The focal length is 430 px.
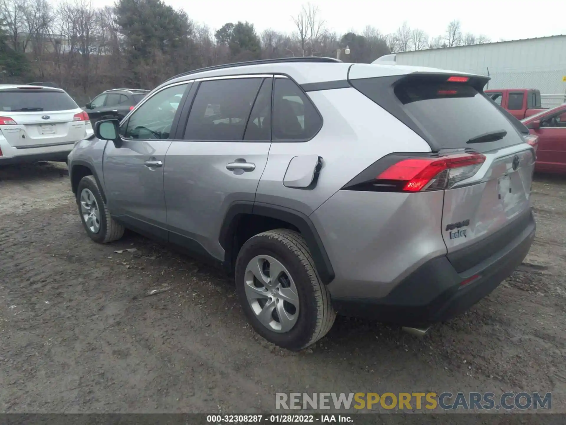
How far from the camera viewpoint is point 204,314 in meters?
3.28

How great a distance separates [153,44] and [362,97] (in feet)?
118

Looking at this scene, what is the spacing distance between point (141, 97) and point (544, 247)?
12.0 m

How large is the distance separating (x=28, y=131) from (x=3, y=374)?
587cm

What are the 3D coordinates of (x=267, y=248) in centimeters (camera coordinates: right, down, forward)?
(-10, 22, 264)

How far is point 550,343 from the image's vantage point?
2811mm

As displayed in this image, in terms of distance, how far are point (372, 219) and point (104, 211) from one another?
128 inches

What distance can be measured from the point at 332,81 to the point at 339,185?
0.67m

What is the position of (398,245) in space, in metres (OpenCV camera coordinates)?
(0.58, 0.17, 2.13)

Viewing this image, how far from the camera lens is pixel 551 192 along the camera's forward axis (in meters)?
6.80

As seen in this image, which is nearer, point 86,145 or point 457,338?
point 457,338

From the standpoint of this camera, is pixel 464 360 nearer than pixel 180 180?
Yes

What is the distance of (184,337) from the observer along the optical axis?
9.78ft

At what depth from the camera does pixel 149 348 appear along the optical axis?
2863 millimetres

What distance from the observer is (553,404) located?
2.32 metres

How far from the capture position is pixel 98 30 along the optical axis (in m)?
33.6

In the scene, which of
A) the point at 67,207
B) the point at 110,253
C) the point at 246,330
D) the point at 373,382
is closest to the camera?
the point at 373,382

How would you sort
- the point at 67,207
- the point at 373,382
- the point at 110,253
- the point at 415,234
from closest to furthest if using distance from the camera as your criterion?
1. the point at 415,234
2. the point at 373,382
3. the point at 110,253
4. the point at 67,207

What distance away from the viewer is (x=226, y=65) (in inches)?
135

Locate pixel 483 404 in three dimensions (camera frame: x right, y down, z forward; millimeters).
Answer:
(1103, 1055, 2340)

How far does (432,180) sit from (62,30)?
1446 inches

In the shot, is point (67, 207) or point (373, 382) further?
point (67, 207)

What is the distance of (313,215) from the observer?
2.36 m
